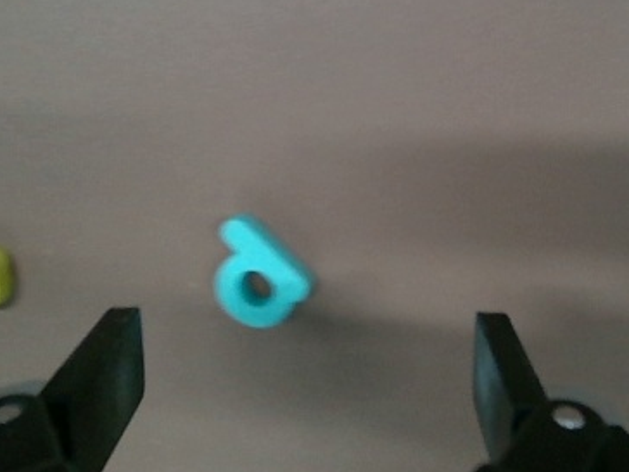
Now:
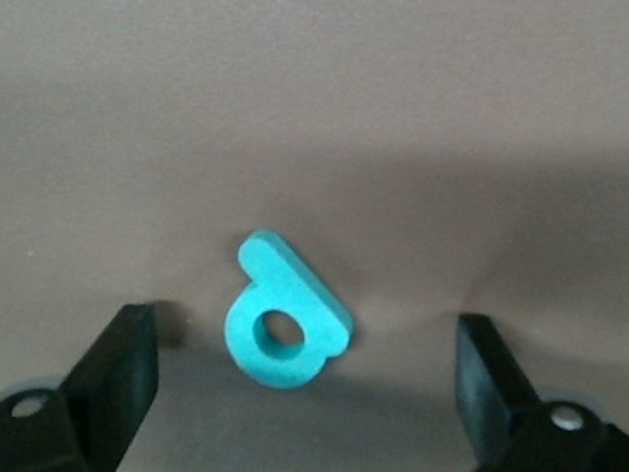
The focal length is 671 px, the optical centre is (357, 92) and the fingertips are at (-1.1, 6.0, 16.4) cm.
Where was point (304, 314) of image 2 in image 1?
[273, 273]
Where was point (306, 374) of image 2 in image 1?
[279, 316]
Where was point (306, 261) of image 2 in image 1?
[275, 235]
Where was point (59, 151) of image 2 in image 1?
[90, 164]
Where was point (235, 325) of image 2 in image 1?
[222, 284]
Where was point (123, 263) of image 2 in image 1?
[143, 245]
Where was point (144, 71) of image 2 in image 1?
[149, 98]
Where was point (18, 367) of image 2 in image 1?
[72, 327]
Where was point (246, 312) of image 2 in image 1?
[229, 273]
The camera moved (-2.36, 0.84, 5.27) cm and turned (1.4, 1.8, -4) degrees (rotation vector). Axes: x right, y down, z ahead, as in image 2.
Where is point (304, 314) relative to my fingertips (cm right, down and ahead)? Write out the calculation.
In image 1: (273, 273)
Lens distortion: small
With the camera's turn undone = (273, 273) rotated by (-1.4, -1.8, 4) degrees = (238, 284)
Parallax in x = 238 − 304 = -66 px
Pixels from centre = 238 − 357 = -119 px
Depth = (focal length × move right − pixels from centre × move ahead) / parallax = (671 × (-2.36) − (-119) × 5.27) / (-66) = (-1583.56 − (-627.13)) / (-66) = -956.43 / (-66) = 14.5 cm
Right of the camera = (x − centre x) × depth / focal length = (304 − 357) × 14.5 / 671 = -1.1 cm
Down from the camera = (y − centre y) × depth / focal length = (314 − 92) × 14.5 / 671 = 4.8 cm
Offset = (right, down, depth) − fingertips = (-1.1, 4.8, 14.5) − (-1.1, 6.0, 16.4) = (0.0, -1.2, -1.9) cm
Between the fingers? maybe
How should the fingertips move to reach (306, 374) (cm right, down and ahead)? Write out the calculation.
In image 1: (279, 316)
Lens distortion: small
With the camera's turn undone = (279, 316) rotated by (-1.4, -1.8, 4) degrees = (241, 329)
Parallax in x = 241 − 306 = -65 px
Pixels from centre = 241 − 357 = -116 px
Depth = (focal length × move right − pixels from centre × move ahead) / parallax = (671 × (-2.36) − (-116) × 5.27) / (-65) = (-1583.56 − (-611.32)) / (-65) = -972.24 / (-65) = 15.0 cm
Right of the camera = (x − centre x) × depth / focal length = (306 − 357) × 15.0 / 671 = -1.1 cm
Down from the camera = (y − centre y) × depth / focal length = (374 − 92) × 15.0 / 671 = 6.3 cm
Offset = (right, down, depth) − fingertips = (-1.1, 6.3, 15.0) − (-1.1, 6.0, 16.4) = (0.0, 0.3, -1.4) cm
Between the fingers? yes
